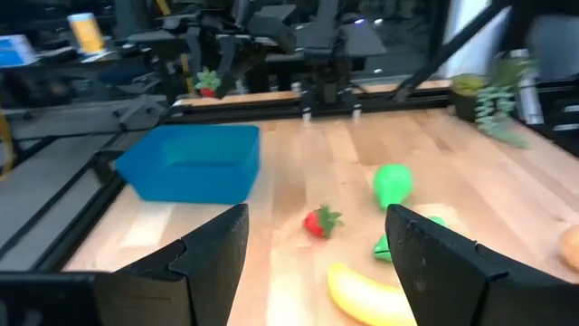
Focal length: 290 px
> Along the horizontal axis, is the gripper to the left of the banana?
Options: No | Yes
Yes
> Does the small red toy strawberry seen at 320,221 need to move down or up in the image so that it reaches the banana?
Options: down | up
down
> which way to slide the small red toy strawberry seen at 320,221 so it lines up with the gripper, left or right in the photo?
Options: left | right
left
